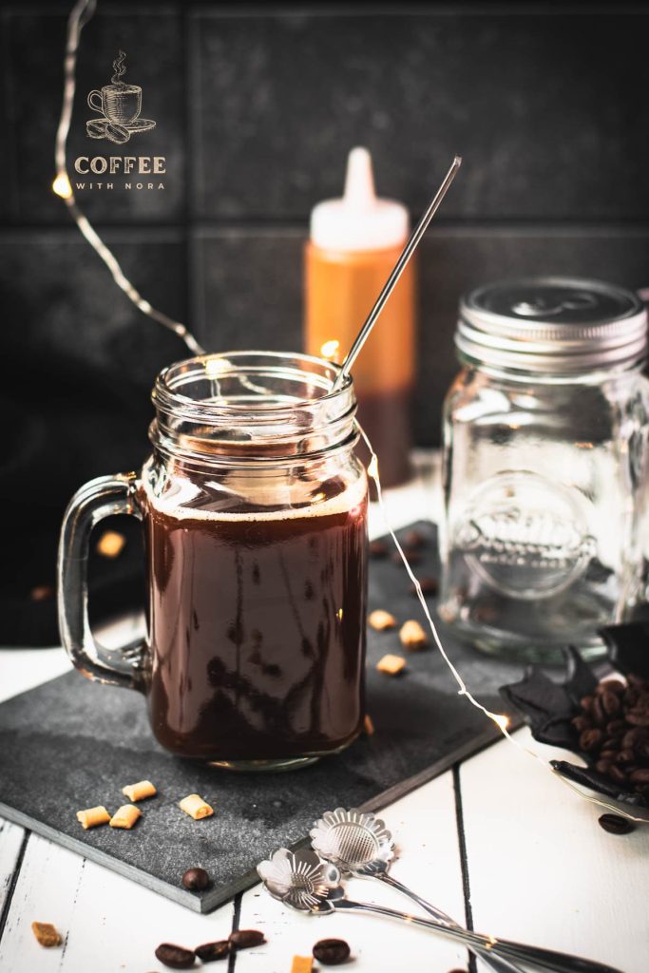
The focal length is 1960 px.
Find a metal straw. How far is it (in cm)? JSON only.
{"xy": [396, 273], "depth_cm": 62.1}
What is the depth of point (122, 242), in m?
0.940
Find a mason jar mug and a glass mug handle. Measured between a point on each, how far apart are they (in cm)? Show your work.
Mason jar mug: at (239, 562), depth ≈ 61.8 cm
Glass mug handle: at (77, 581), depth ≈ 66.1 cm
Offset across the image ≈ 5.7 cm
Depth offset = 66.1 − 61.8 = 4.3 cm
Total distance = √(offset across the image² + depth offset²) = √(5.7² + 4.3²) = 7.1 cm
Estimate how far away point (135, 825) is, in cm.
62.6
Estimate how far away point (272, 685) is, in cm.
63.3
